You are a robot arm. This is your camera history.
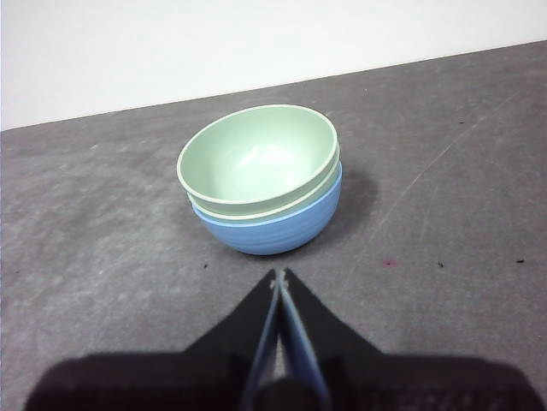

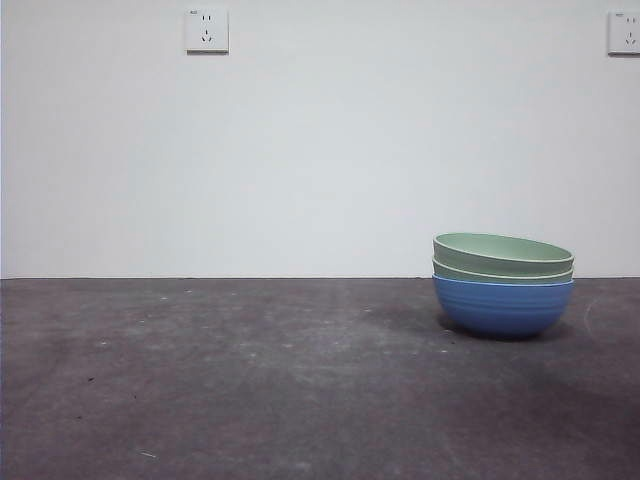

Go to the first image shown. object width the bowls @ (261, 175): 12 cm
